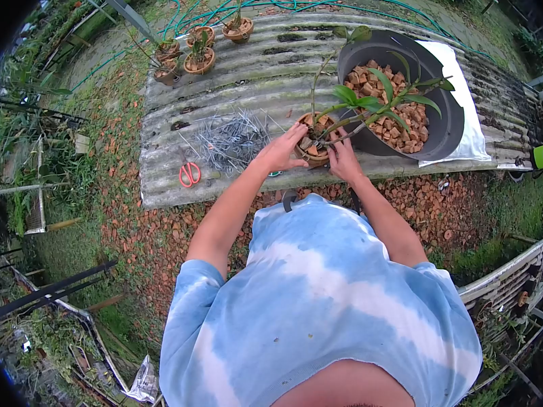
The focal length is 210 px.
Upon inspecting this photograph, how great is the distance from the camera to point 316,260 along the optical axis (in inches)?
10.78

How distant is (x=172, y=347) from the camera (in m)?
0.185

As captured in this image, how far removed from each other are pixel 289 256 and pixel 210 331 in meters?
0.152

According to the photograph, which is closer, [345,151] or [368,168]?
[345,151]

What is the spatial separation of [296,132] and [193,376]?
0.569m

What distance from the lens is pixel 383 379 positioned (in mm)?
114

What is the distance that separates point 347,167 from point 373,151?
12.97 inches

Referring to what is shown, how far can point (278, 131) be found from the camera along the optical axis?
2.670ft

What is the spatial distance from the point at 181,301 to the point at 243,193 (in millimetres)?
266

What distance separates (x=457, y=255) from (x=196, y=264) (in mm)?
1878

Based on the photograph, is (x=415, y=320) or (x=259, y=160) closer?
(x=415, y=320)

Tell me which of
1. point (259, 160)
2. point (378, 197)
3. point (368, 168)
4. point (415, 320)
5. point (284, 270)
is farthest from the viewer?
point (368, 168)

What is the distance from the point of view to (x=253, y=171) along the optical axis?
1.626 ft

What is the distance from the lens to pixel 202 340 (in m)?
0.194

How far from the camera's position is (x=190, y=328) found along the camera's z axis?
0.688 feet

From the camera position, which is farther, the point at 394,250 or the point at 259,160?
the point at 259,160

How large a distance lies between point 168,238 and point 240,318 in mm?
1488

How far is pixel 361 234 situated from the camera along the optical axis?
36.0cm

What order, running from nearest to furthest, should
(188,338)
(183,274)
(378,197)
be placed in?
(188,338)
(183,274)
(378,197)

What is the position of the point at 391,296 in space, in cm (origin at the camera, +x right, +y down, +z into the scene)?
(13.4, 10.5, 19.1)

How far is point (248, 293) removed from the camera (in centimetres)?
23.9

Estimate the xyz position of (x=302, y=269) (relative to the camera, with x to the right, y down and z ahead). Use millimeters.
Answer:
(39, 84, 255)

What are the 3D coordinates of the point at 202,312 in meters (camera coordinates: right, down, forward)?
(-0.090, 0.138, 0.231)
